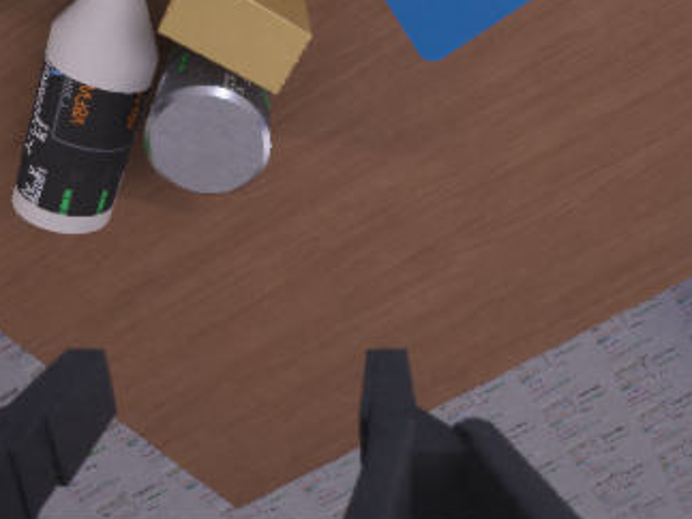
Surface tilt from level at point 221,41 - 0°
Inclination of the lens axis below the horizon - 53°
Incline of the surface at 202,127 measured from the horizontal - 0°
